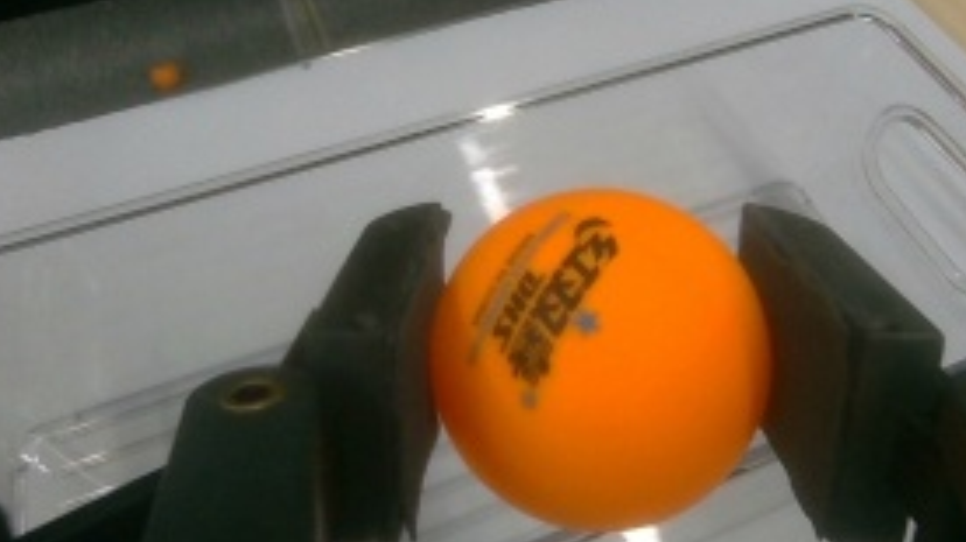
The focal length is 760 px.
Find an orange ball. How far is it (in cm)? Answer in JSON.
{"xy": [600, 326], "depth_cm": 7.5}
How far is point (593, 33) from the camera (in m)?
0.310
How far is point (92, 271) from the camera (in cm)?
23.0
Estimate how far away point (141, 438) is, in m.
0.204
